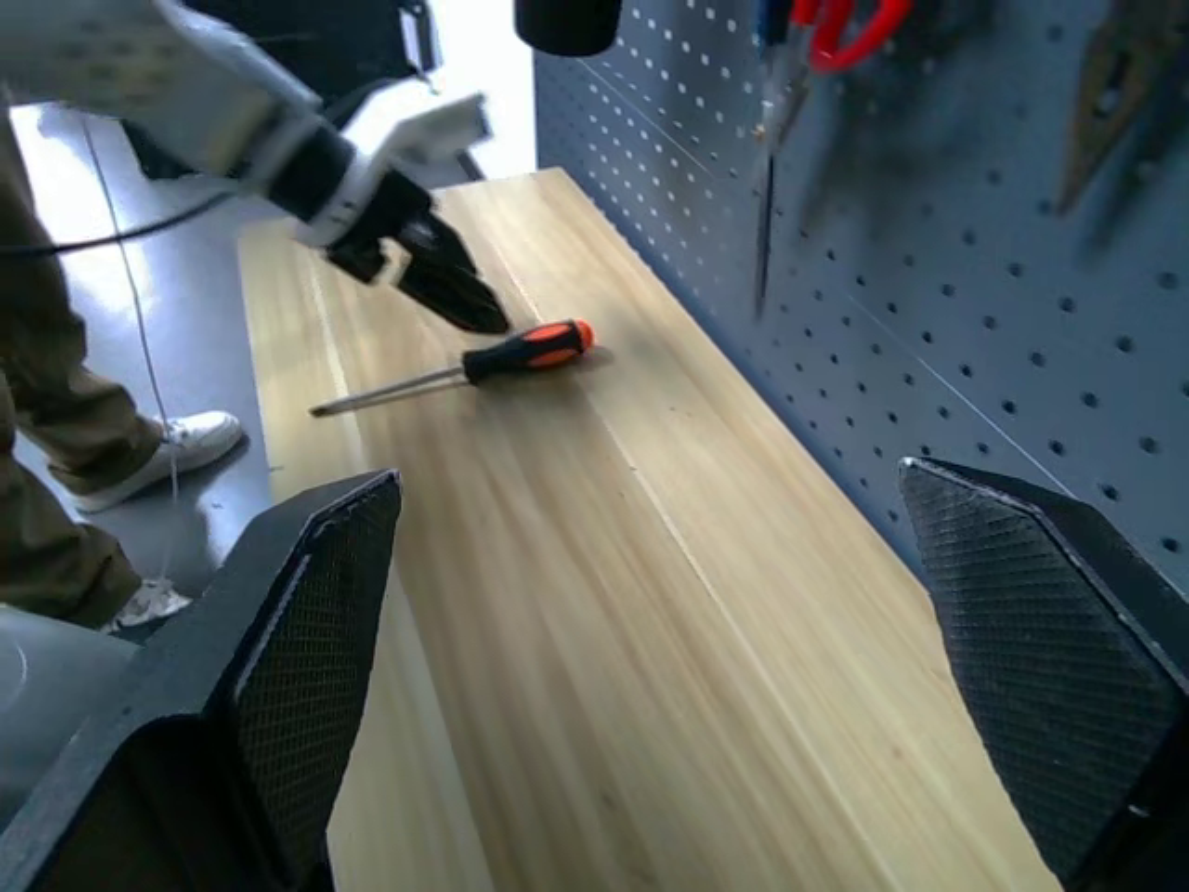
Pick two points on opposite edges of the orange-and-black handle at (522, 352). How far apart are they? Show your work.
Actual span ≈ 8.6 cm
Endpoints: (464, 367), (592, 335)
Span in pixels = √((592 − 464)² + (367 − 335)²) = 132 px
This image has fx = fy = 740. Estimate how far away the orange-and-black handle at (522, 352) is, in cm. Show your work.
Distance from the camera = focal length × actual span / span in pixels = 740 × 8.6 / 132 = 48.2 cm
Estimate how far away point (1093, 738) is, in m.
0.066
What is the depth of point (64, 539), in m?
0.998
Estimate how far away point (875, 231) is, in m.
0.337
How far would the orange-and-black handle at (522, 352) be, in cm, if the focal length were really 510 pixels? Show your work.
Distance from the camera = focal length × actual span / span in pixels = 510 × 8.6 / 132 = 33.2 cm
